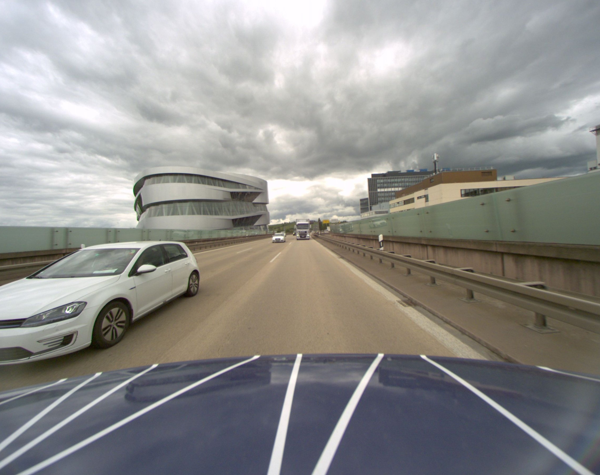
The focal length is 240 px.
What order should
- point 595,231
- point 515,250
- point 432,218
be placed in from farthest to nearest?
point 432,218
point 515,250
point 595,231

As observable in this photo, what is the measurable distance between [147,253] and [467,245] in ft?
23.9

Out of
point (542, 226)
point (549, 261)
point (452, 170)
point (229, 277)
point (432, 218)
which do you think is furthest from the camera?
point (452, 170)

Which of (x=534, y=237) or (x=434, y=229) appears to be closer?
(x=534, y=237)

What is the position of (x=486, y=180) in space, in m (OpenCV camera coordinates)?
(53.26, -16.35, 68.54)

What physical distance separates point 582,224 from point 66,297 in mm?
7396

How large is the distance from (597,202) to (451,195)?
74318mm

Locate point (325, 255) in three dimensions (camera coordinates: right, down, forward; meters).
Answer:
(1.70, 1.20, 16.09)

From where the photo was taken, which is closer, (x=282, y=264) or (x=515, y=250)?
(x=515, y=250)

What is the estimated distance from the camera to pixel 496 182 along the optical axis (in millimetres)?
66585

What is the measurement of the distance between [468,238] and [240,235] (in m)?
38.8

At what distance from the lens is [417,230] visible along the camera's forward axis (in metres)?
8.65

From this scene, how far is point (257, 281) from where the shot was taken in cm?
819

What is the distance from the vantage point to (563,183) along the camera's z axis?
6698cm

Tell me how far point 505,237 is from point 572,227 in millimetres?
1274

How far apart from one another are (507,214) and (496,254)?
842 millimetres

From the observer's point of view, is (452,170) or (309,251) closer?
(309,251)

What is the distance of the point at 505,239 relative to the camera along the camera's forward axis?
191 inches

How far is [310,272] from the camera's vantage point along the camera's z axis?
388 inches

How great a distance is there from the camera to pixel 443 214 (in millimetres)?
6950

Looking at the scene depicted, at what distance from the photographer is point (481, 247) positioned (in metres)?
5.50

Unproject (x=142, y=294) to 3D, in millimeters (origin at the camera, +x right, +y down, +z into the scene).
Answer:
(-2680, 961, 4107)

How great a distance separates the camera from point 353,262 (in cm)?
1172
